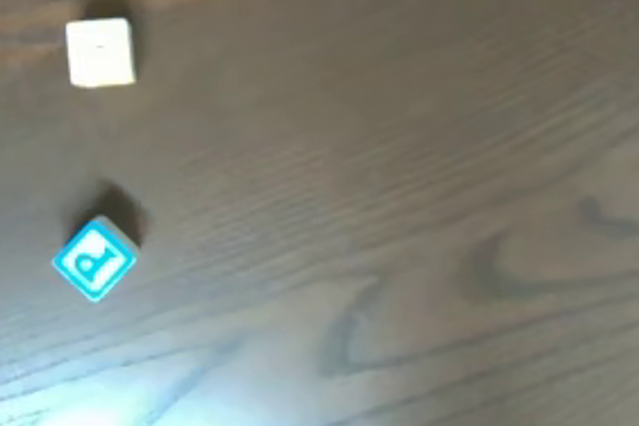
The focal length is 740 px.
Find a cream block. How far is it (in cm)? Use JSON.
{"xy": [101, 51], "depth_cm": 37.1}
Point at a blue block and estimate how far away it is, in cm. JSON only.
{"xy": [98, 258], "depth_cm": 36.7}
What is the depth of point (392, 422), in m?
0.416
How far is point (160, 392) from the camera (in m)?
0.398
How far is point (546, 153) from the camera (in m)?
0.436
